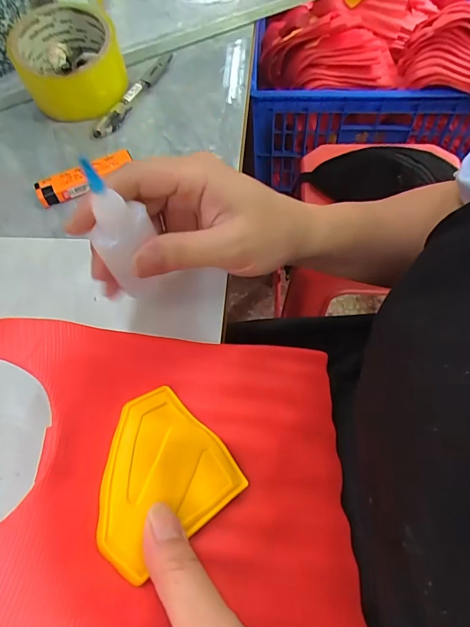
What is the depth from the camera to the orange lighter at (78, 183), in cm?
32.7
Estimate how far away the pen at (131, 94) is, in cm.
37.5
